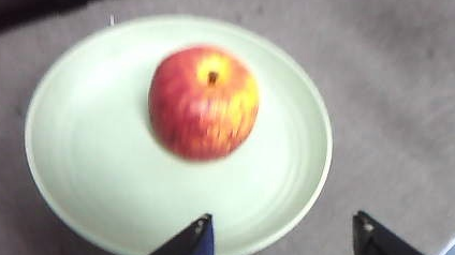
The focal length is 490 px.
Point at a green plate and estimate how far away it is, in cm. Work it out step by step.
Position in the image: (127, 194)
Edge pixels: (25, 132), (330, 144)
Size in the image = √((330 − 25)² + (144 − 132)²) = 305 px
Physical size ≈ 20.0 cm
Depth = focal length × physical size / size in the image = 490 × 20.0 / 305 = 32.1 cm
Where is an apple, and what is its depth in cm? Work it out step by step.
Position in the image: (203, 101)
Edge pixels: (203, 45), (203, 159)
Size in the image = 159 − 45 = 114 px
Physical size ≈ 7.5 cm
Depth = focal length × physical size / size in the image = 490 × 7.5 / 114 = 32.2 cm
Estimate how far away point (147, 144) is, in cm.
33.9
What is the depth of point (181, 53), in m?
0.317
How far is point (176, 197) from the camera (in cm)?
32.1
